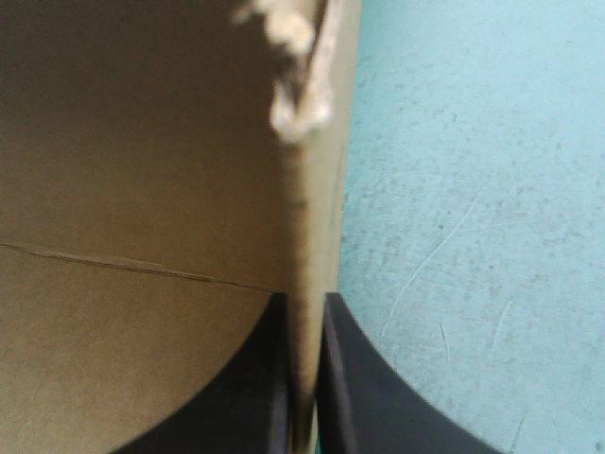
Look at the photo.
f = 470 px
Find the real distance, not the image one, between the spot at column 465, row 298 and the spot at column 347, row 341. 16.0 centimetres
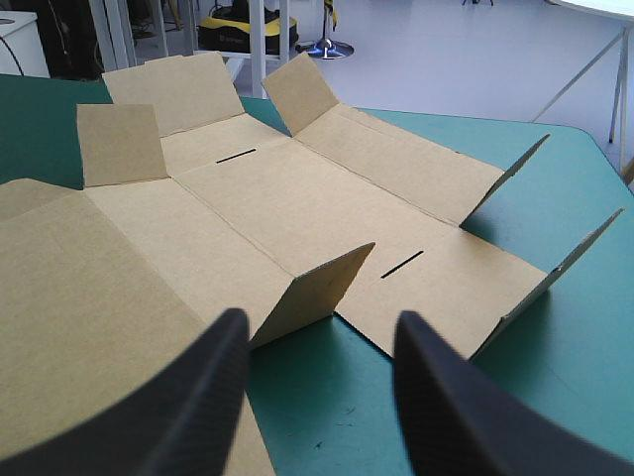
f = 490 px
Find the real distance, not the image one, between the spot at column 208, row 112 and the spot at column 474, row 92. 222.4 centimetres
